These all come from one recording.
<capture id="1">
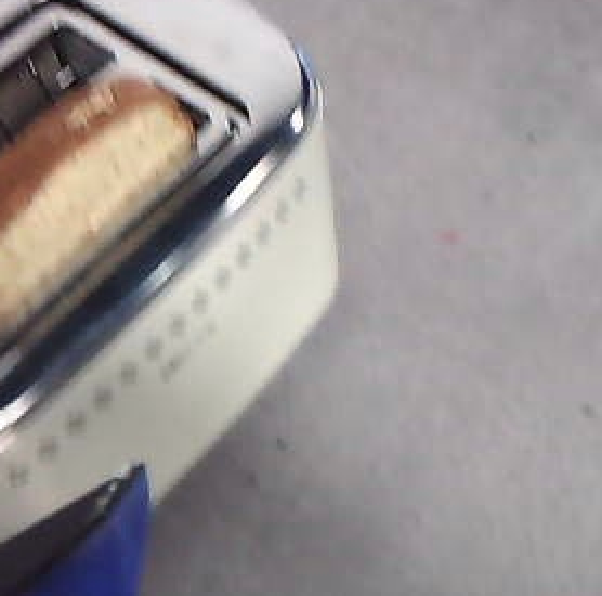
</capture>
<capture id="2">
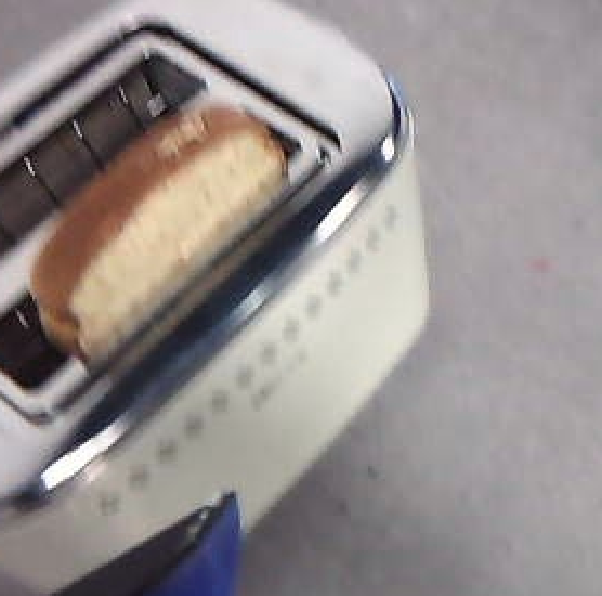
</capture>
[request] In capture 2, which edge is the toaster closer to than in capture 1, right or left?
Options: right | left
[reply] right
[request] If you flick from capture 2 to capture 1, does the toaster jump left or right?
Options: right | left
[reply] left
